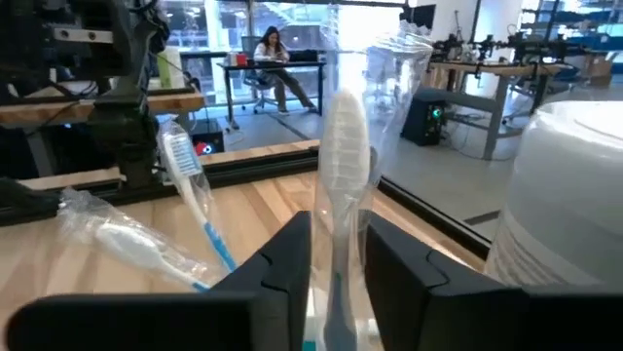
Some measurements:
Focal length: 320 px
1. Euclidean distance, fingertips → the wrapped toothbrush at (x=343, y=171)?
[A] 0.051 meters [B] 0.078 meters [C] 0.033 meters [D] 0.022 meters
D
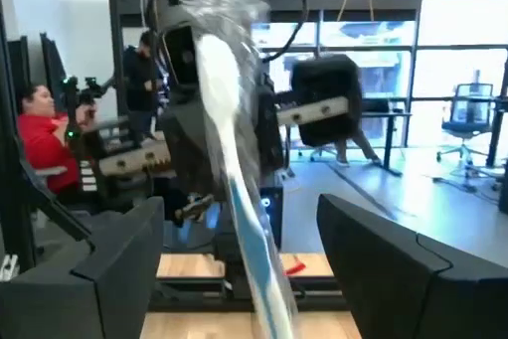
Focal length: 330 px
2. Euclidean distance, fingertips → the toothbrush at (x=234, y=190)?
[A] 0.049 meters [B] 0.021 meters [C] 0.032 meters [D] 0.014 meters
C
